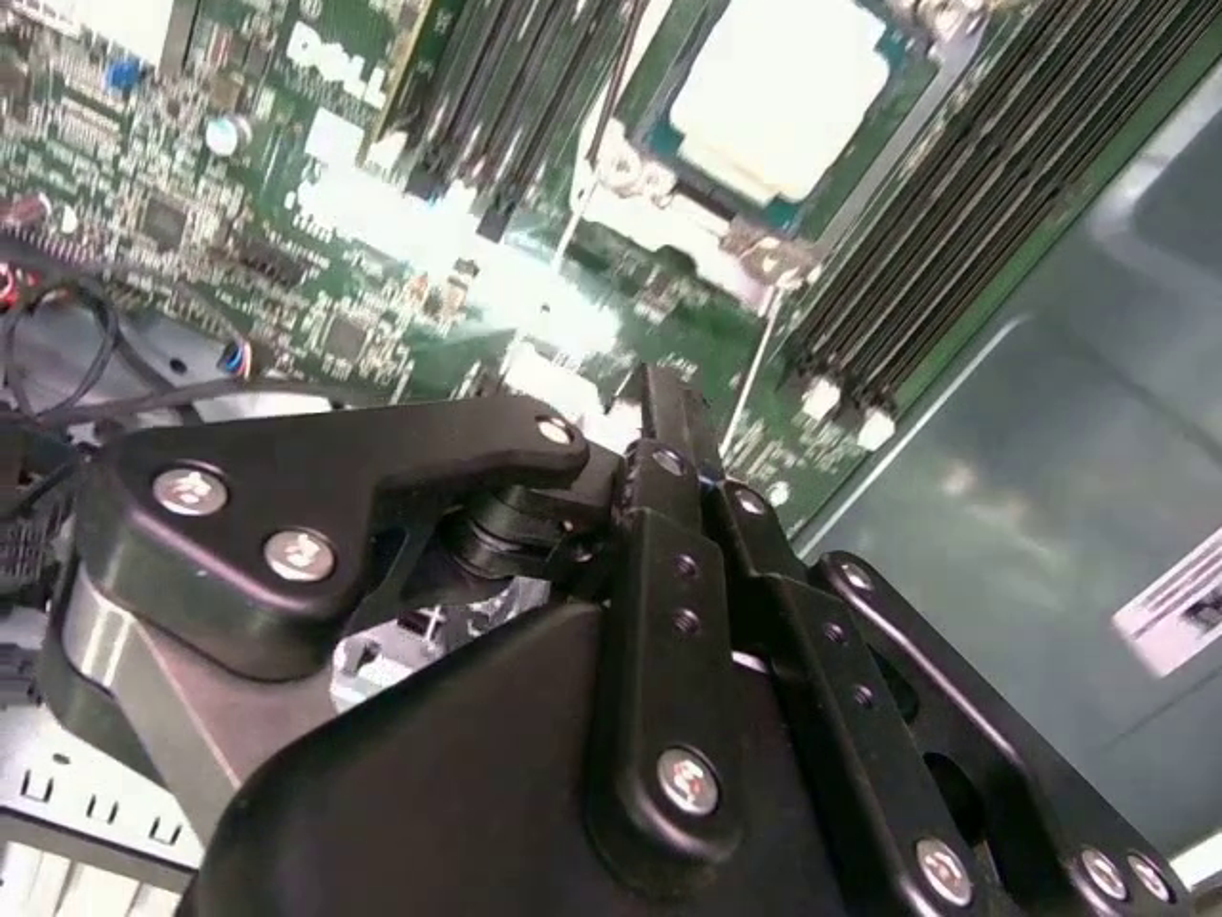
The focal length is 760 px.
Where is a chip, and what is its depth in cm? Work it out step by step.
Position in the image: (163, 220)
Edge pixels: (156, 246), (171, 202)
Size in pixels = √((171 − 156)² + (246 − 202)²) = 46 px
Real size ≈ 1.4 cm
Depth = focal length × real size ÷ size in pixels = 760 × 1.4 ÷ 46 = 23.1 cm
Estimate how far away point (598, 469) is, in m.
0.124
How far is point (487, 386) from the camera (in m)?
0.241
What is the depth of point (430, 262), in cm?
22.2
